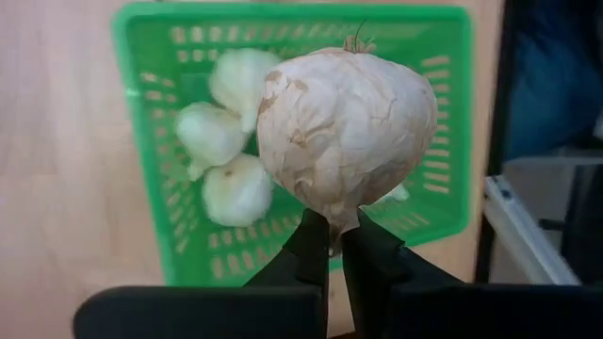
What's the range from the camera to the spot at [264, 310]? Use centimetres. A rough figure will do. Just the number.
4

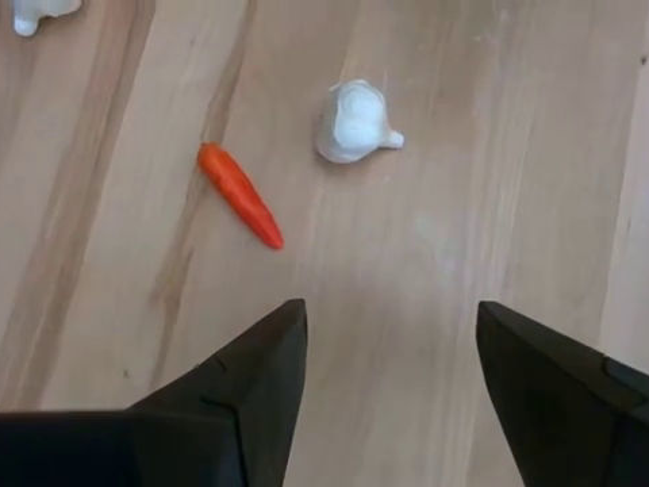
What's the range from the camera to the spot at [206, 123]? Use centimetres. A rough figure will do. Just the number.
21

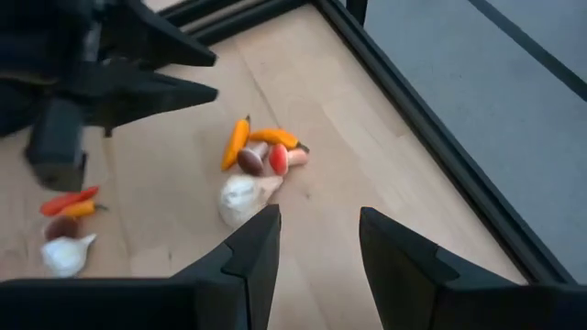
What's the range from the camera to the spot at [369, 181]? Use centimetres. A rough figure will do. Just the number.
28

